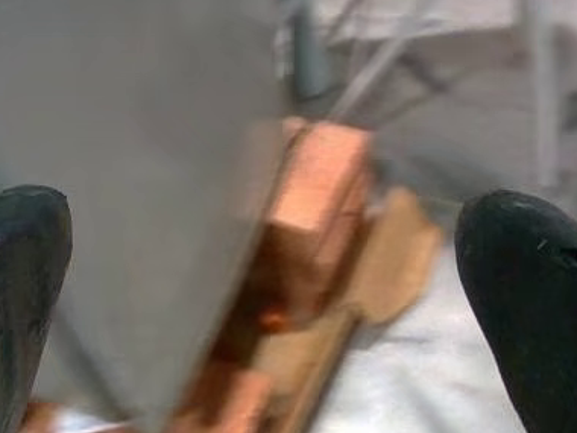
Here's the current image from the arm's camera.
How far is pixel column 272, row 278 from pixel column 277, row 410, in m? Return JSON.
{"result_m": 0.186}
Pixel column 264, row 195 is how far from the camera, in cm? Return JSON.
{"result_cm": 82.3}
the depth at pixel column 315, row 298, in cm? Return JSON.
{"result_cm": 90.0}
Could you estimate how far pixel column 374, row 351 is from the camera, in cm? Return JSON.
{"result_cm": 90.2}
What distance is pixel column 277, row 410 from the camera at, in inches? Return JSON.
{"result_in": 32.3}
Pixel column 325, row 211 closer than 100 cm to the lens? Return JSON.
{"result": true}
